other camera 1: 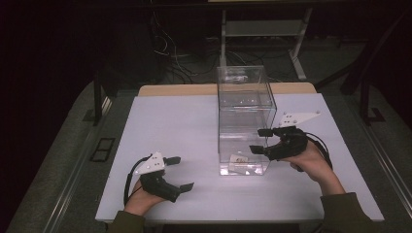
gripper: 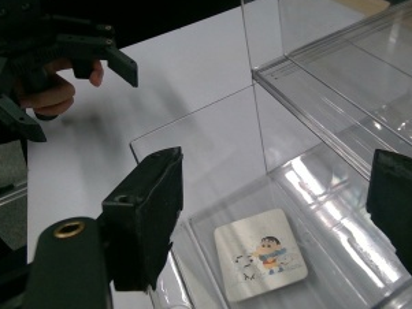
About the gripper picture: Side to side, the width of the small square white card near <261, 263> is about 59 mm.
